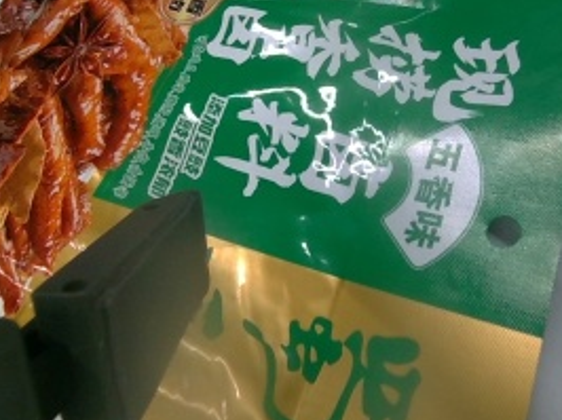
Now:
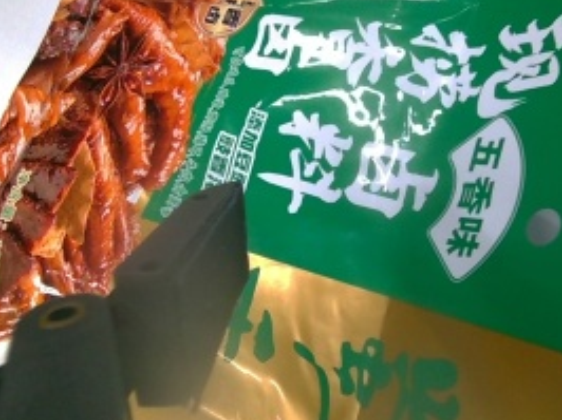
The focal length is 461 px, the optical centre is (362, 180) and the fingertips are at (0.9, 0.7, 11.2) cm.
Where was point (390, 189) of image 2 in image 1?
[343, 176]
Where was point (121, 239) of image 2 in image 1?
[70, 218]
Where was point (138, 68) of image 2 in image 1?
[96, 50]
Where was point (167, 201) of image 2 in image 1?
[121, 181]
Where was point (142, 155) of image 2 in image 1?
[97, 134]
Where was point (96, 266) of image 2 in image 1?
[41, 245]
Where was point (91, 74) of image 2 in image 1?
[46, 53]
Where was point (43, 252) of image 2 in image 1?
out of view
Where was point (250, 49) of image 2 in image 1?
[213, 38]
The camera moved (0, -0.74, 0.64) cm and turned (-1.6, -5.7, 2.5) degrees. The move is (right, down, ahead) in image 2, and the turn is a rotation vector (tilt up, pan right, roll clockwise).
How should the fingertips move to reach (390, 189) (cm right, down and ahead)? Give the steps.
Match in image 1: (343, 176)
Lens distortion: small
Corrected for the turn = (343, 176) rotated by (1.6, 5.7, -2.5) degrees = (388, 163)
Shift in y = 163 - 189 = -26 px
Pixels from centre = 163 - 180 = -17 px
Depth = (focal length * move down - pixels from centre * move ahead) / shift = (461 * (-0.74) - (-17) * 0.64) / (-26) = (-341.14 - (-10.88)) / (-26) = -330.26 / (-26) = 12.7 cm
Right of the camera = (x - centre x) * depth / focal length = (390 - 362) * 12.7 / 461 = 0.8 cm
Down from the camera = (y - centre y) * depth / focal length = (189 - 180) * 12.7 / 461 = 0.2 cm
Offset = (right, down, depth) - fingertips = (0.8, 0.2, 12.7) - (0.9, 0.7, 11.2) = (-0.1, -0.5, 1.5) cm
Between the fingers? no
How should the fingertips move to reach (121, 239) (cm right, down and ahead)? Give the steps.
Match in image 1: (70, 218)
Lens distortion: small
Corrected for the turn = (70, 218) rotated by (1.6, 5.7, -2.5) degrees = (133, 214)
Shift in y = 214 - 239 = -25 px
Pixels from centre = 214 - 180 = 34 px
Depth = (focal length * move down - pixels from centre * move ahead) / shift = (461 * (-0.74) - 34 * 0.64) / (-25) = (-341.14 - 21.76) / (-25) = -362.9 / (-25) = 14.5 cm
Right of the camera = (x - centre x) * depth / focal length = (121 - 362) * 14.5 / 461 = -7.6 cm
Down from the camera = (y - centre y) * depth / focal length = (239 - 180) * 14.5 / 461 = 1.9 cm
Offset = (right, down, depth) - fingertips = (-7.6, 1.9, 14.5) - (0.9, 0.7, 11.2) = (-8.5, 1.2, 3.3) cm
Between the fingers? no
